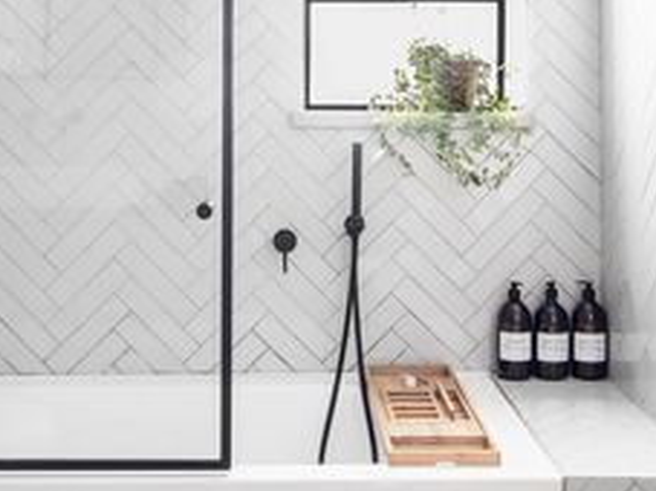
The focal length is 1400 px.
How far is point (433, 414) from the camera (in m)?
3.088
